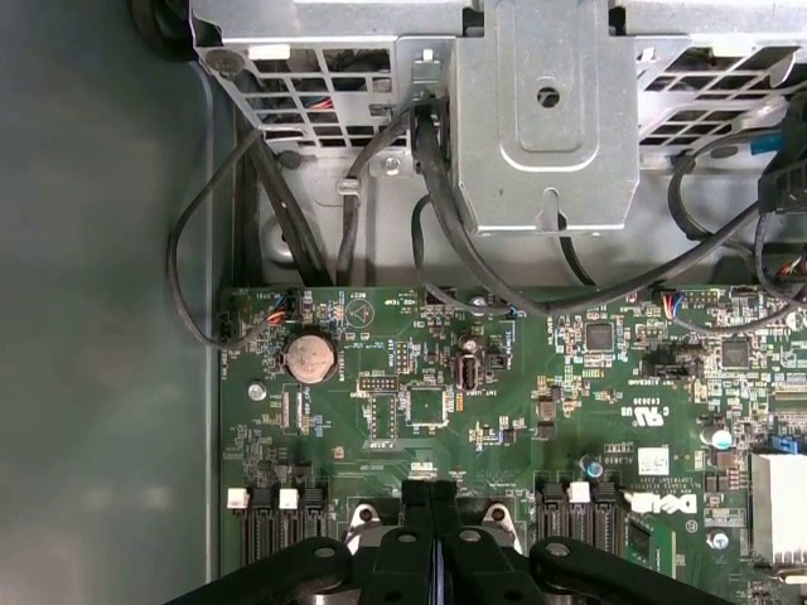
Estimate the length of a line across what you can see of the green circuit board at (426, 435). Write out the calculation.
True span ≈ 22.6 cm
Edge pixels: (221, 427), (750, 450)
Span in the image = sqrt((750 - 221)^2 + (450 - 427)^2) = 529 px
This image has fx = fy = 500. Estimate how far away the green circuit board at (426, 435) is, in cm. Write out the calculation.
Depth = focal length * true span / span in the image = 500 * 22.6 / 529 = 21.4 cm
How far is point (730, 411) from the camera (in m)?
0.211
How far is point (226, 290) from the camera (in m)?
0.215
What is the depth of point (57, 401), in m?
0.119
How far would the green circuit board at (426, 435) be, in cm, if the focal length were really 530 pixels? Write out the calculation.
Depth = focal length * true span / span in the image = 530 * 22.6 / 529 = 22.6 cm
